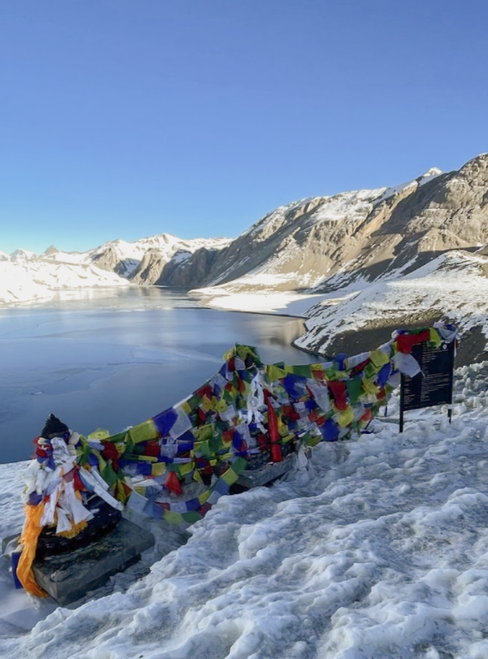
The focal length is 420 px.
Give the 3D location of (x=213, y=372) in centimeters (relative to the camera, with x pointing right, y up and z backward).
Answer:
(-215, -306, -2928)

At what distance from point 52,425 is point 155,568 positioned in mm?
2396

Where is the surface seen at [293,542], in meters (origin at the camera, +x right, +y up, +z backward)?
(0.63, -2.72, -5.28)

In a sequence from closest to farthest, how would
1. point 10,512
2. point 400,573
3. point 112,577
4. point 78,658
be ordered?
point 78,658 → point 400,573 → point 112,577 → point 10,512

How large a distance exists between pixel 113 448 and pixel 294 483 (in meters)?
3.18

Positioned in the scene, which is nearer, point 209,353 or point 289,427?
point 289,427

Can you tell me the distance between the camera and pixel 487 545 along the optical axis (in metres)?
4.66

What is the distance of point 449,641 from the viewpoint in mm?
3361

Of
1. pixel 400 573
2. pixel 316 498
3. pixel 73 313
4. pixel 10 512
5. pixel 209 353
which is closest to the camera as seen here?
pixel 400 573

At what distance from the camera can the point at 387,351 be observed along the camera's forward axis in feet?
29.2

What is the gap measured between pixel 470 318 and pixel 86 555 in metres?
32.3

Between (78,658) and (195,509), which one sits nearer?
(78,658)

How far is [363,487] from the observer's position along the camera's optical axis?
6670mm

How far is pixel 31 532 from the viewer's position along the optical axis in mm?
5395

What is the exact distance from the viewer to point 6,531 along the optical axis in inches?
271

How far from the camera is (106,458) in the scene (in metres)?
6.43

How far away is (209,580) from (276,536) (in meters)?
1.17

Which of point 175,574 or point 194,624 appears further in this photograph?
point 175,574

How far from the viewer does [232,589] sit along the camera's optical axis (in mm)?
4355

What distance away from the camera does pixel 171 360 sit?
33.9 meters

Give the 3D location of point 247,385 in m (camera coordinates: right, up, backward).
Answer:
(0.05, -1.07, -7.80)

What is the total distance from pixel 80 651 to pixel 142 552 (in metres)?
2.03

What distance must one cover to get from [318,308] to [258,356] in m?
59.3
